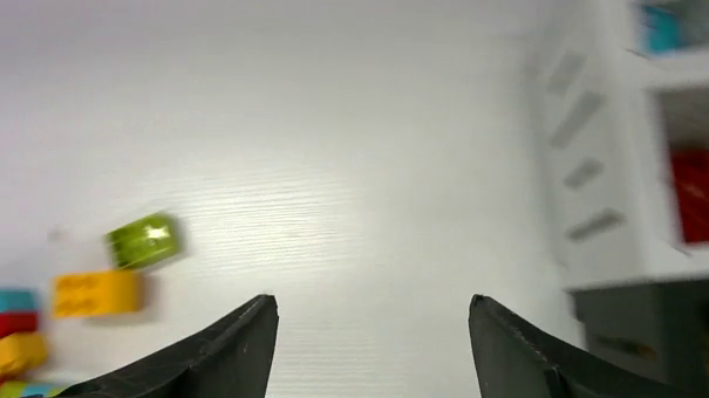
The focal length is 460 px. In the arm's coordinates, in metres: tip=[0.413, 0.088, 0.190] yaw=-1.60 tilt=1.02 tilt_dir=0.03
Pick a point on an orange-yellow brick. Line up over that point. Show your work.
Orange-yellow brick: pixel (95, 294)
Spot straight below the gripper: (403, 310)
Offset right in the image: about -0.216 m
Offset up in the image: about 0.012 m
Image right, in the arm's axes = (cos(yaw), sin(yaw)) = (cos(-1.60), sin(-1.60)) = (-0.029, -1.000)
Image up, in the arm's axes = (-sin(yaw), cos(yaw)) = (1.000, -0.029)
Move = offset right * image right + offset up * image up = -0.216 * (-0.029, -1.000) + 0.012 * (1.000, -0.029) = (0.018, 0.216) m
Target = tip + move = (0.413, 0.088) + (0.018, 0.216) = (0.431, 0.304) m
Distance to move = sqrt(0.018^2 + 0.216^2) = 0.217 m
Lined up before the move (within 0.02 m)? 0.217 >= 0.02, so no
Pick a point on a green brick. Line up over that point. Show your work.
Green brick: pixel (147, 241)
Spot straight below the gripper: (403, 310)
Offset right in the image: about -0.192 m
Offset up in the image: about 0.051 m
Image right, in the arm's axes = (cos(yaw), sin(yaw)) = (cos(-1.60), sin(-1.60)) = (-0.029, -1.000)
Image up, in the arm's axes = (-sin(yaw), cos(yaw)) = (1.000, -0.029)
Move = offset right * image right + offset up * image up = -0.192 * (-0.029, -1.000) + 0.051 * (1.000, -0.029) = (0.057, 0.191) m
Target = tip + move = (0.413, 0.088) + (0.057, 0.191) = (0.470, 0.279) m
Distance to move = sqrt(0.057^2 + 0.191^2) = 0.199 m
Lined up before the move (within 0.02 m)? 0.199 >= 0.02, so no
